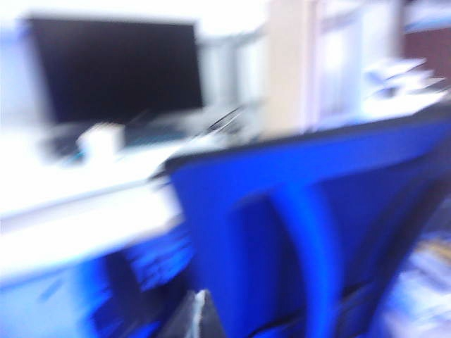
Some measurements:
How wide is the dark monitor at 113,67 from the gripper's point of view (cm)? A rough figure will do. 31 cm
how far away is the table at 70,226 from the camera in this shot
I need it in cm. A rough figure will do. 65 cm
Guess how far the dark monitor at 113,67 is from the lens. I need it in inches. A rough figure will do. 39 in
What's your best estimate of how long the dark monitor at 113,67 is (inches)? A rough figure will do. 19 in
